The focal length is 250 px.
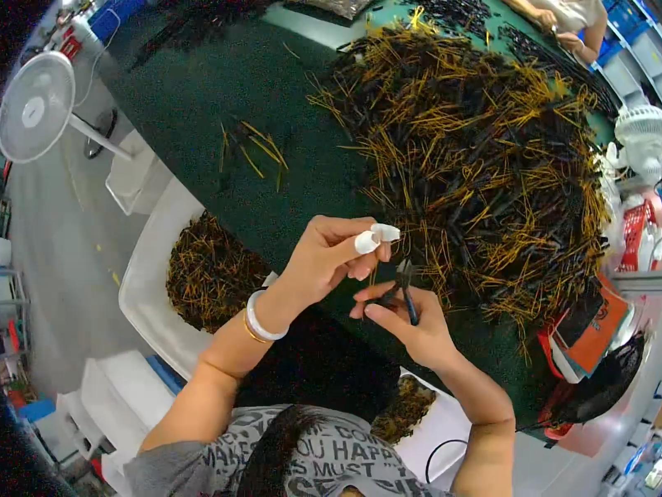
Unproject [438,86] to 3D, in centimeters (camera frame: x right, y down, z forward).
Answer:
(14.9, -23.7, 29.0)

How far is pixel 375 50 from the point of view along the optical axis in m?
0.34

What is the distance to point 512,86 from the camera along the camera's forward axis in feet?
0.77

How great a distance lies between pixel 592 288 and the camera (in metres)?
0.31

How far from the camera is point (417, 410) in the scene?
0.97 metres

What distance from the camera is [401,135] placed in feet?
1.18

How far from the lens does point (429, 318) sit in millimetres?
250

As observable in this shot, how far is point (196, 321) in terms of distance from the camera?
990 millimetres

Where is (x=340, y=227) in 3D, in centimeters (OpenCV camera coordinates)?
(1.0, -2.1, 25.0)

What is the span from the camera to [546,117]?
211mm

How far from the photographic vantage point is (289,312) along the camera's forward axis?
11.18 inches

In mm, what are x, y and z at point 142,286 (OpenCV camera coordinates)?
(-733, 148, 773)
